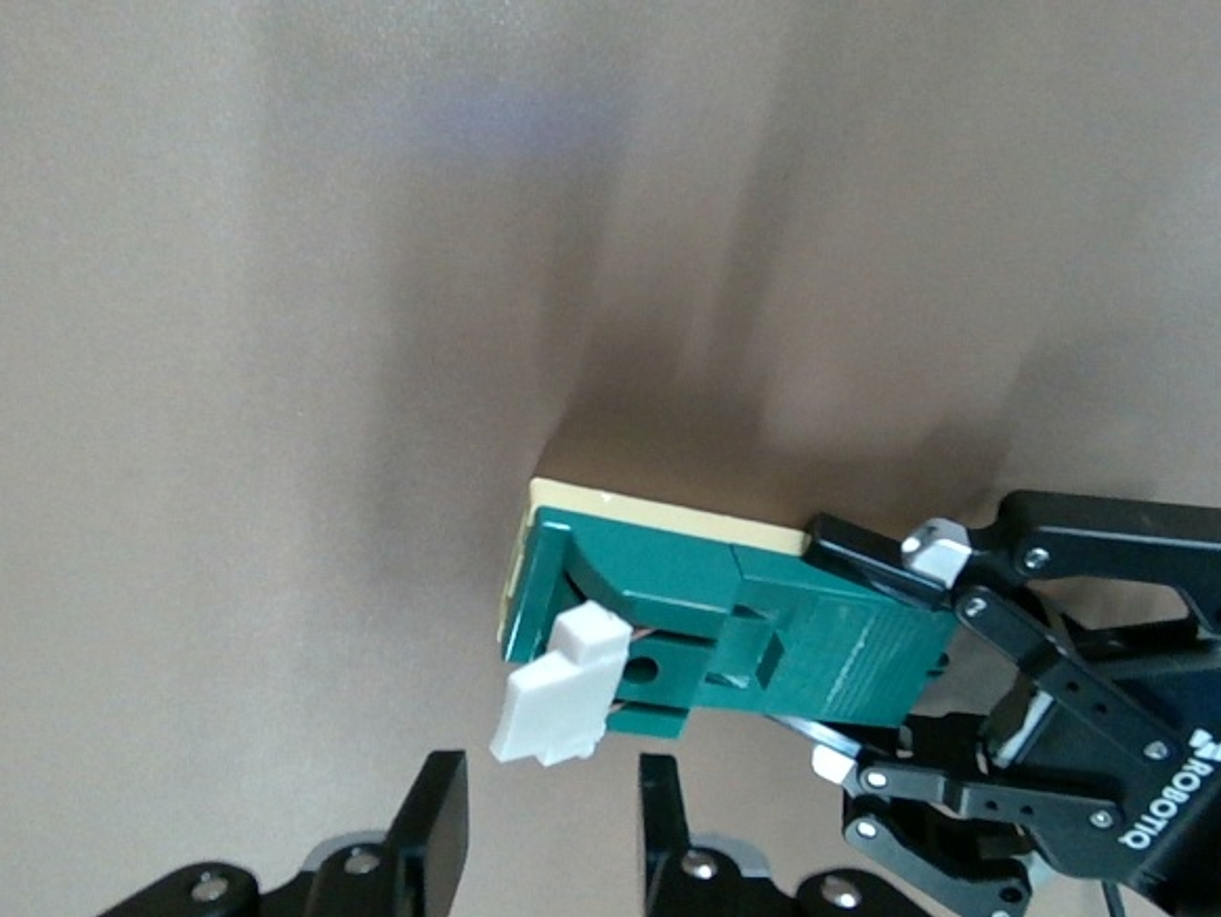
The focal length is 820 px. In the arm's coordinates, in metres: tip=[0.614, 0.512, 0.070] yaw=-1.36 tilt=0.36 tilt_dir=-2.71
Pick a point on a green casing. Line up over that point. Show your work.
Green casing: pixel (756, 630)
Spot straight below the gripper: (553, 753)
Gap right in the image ≈ 0.051 m
Gap up in the image ≈ 0.006 m
Image right, in the arm's axes = (cos(yaw), sin(yaw)) = (cos(-1.36), sin(-1.36)) = (0.209, -0.978)
Image up, in the arm's axes = (-sin(yaw), cos(yaw)) = (0.978, 0.209)
Move = gap right × image right + gap up × image up = 0.051 × (0.209, -0.978) + 0.006 × (0.978, 0.209) = (0.017, -0.049) m
New position = tip + move = (0.614, 0.512) + (0.017, -0.049) = (0.631, 0.463) m
Length of the move = √(0.017² + (-0.049)²) = 0.052 m
Lined up before the move (within 0.02 m)? 0.052 ≥ 0.02, so no
